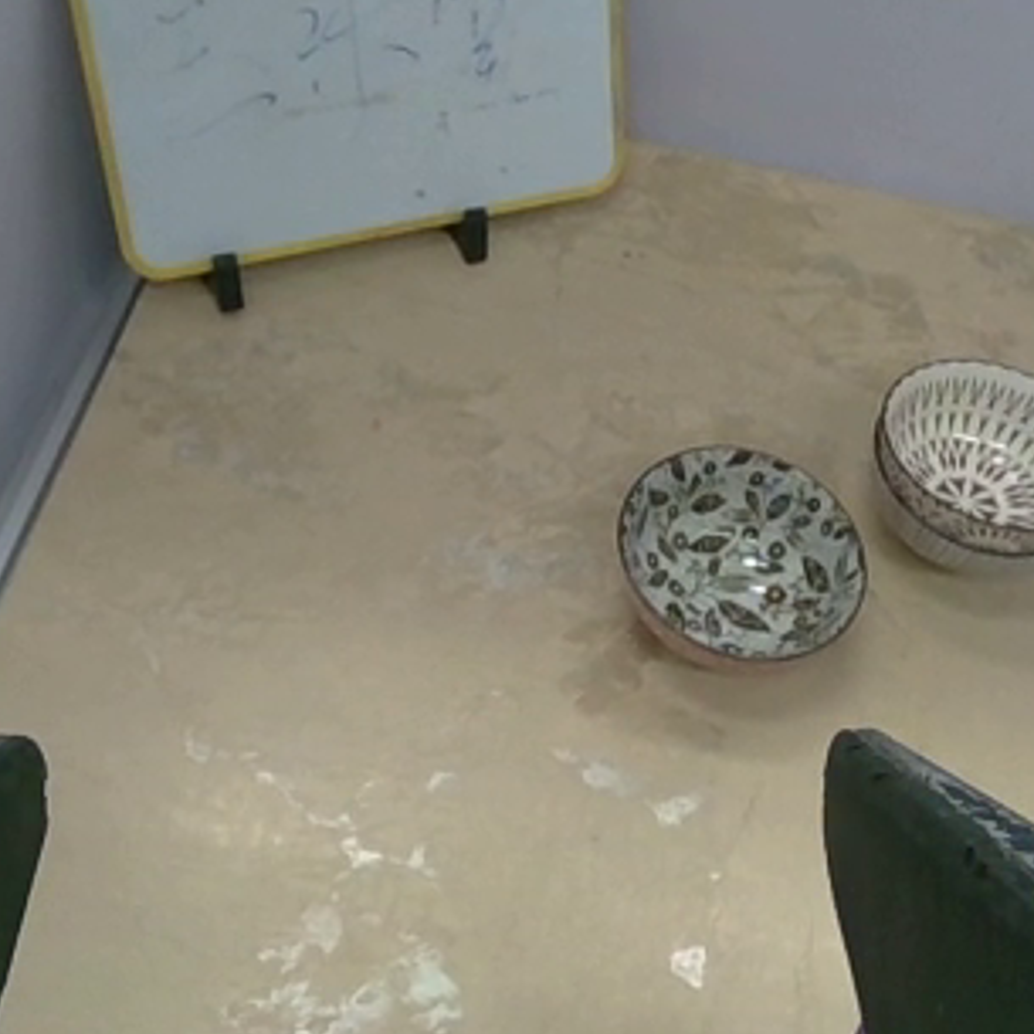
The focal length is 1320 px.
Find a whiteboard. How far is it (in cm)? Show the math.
Pixel: (347, 18)
Edges: (85, 61), (616, 17)
Apparent size = √((616 - 85)² + (61 - 17)²) = 533 px
Physical size ≈ 29.5 cm
Depth = focal length · physical size / apparent size = 1320 · 29.5 / 533 = 73.1 cm
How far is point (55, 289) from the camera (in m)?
0.700
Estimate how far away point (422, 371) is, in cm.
71.9
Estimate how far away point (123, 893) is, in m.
0.545
